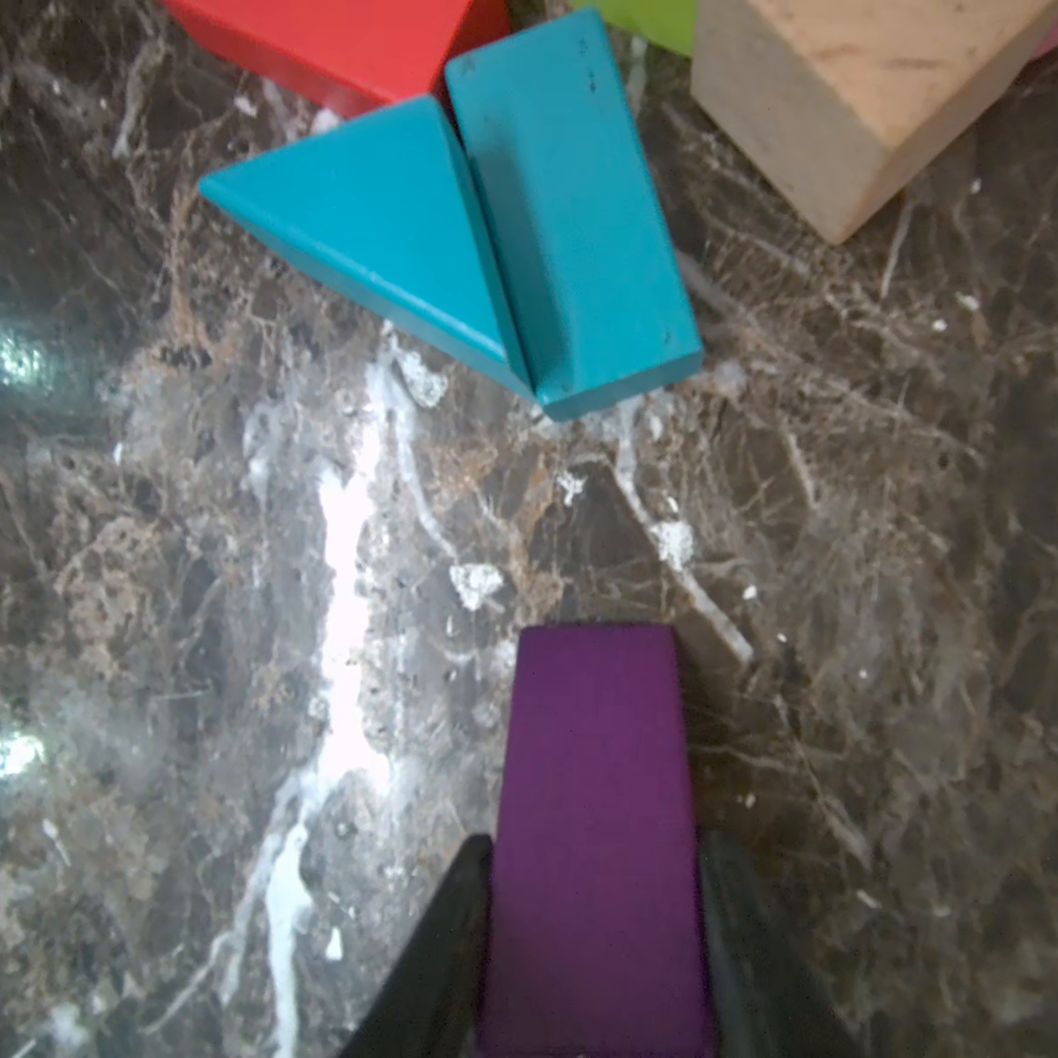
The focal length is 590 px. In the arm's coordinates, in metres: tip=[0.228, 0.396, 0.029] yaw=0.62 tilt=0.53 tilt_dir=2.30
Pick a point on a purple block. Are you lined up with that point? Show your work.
Purple block: pixel (593, 733)
Where the gripper would land: (601, 863)
Offset right in the picture ≈ 0.000 m
Offset up in the picture ≈ 0.020 m
Picture right, in the arm's axes = (cos(yaw), sin(yaw)) = (cos(0.62), sin(0.62)) = (0.814, 0.581)
Picture up, in the arm's axes = (-sin(yaw), cos(yaw)) = (-0.581, 0.814)
Move = offset right × picture right + offset up × picture up = 0.000 × (0.814, 0.581) + 0.020 × (-0.581, 0.814) = (-0.012, 0.016) m
Goal = tip + move = (0.228, 0.396) + (-0.012, 0.016) = (0.216, 0.412) m
Length of the move = √((-0.012)² + 0.016²) = 0.02000 m
Lined up (within 0.02 m)? 0.02000 ≥ 0.02, so no
